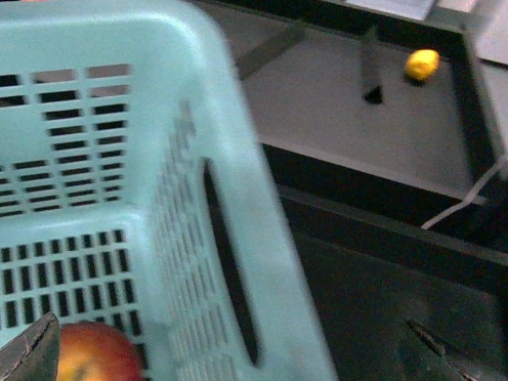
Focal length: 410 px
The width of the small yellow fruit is 7.3 cm.
